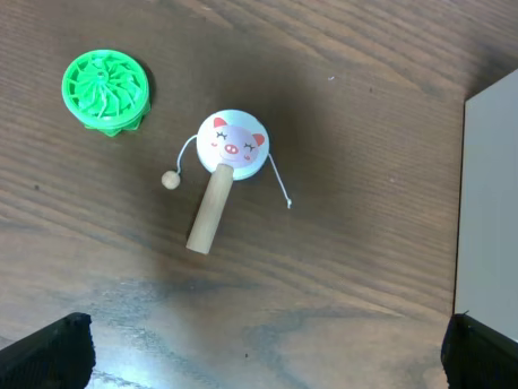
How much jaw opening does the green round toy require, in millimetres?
I'd put it at 54 millimeters.
